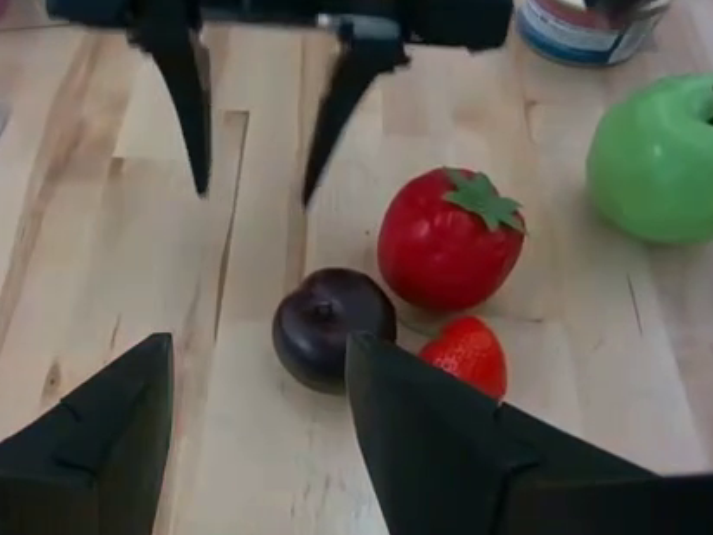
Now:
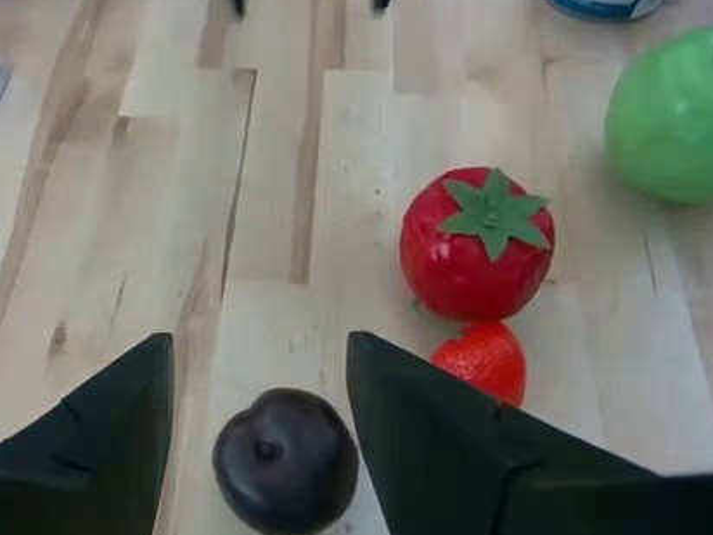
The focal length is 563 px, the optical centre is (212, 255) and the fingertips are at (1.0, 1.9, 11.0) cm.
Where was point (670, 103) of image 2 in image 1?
[647, 146]
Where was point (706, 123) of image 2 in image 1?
[682, 166]
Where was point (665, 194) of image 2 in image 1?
[646, 234]
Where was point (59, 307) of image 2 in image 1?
[54, 346]
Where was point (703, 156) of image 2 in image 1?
[681, 196]
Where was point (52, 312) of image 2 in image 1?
[47, 351]
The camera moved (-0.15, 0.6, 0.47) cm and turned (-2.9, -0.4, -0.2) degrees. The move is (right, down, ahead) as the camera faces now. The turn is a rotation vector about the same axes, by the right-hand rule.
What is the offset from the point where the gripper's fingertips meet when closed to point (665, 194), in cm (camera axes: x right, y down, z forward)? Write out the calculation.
Match in image 1: (646, 234)
Lens distortion: small
Without the rotation = (646, 234) rotated by (2.9, 0.4, 0.2) degrees = (654, 207)
Disparity in y = 207 - 194 = 13 px
Pixels from centre = 207 - 255 = -48 px
Depth = (focal length * move down - pixels from centre * move ahead) / disparity = (563 * 0.6 - (-48) * 0.47) / 13 = (337.8 - (-22.56)) / 13 = 360.36 / 13 = 27.7 cm
Right of the camera: about 22.6 cm
Down from the camera: about -3.0 cm
From the fingertips = (right, down, depth) - fingertips = (22.6, -3.0, 27.7) - (1.0, 1.9, 11.0) = (21.6, -4.9, 16.7) cm
Is that point where the fingertips would close? no
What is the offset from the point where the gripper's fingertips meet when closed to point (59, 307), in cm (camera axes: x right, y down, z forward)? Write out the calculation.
Match in image 1: (54, 346)
Lens distortion: small
Without the rotation = (54, 346) rotated by (2.9, 0.4, 0.2) degrees = (59, 316)
Disparity in y = 316 - 307 = 9 px, too small to triangulate
Depth: about 30.6 cm
Right of the camera = (x - centre x) * depth / focal length = (59 - 212) * 30.6 / 563 = -8.3 cm
Down from the camera = (y - centre y) * depth / focal length = (307 - 255) * 30.6 / 563 = 2.8 cm
From the fingertips = (right, down, depth) - fingertips = (-8.3, 2.8, 30.6) - (1.0, 1.9, 11.0) = (-9.3, 0.9, 19.6) cm
Is that point where the fingertips would close? no
